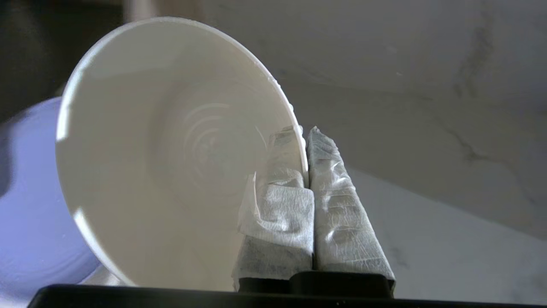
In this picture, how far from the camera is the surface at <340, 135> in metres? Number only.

0.466

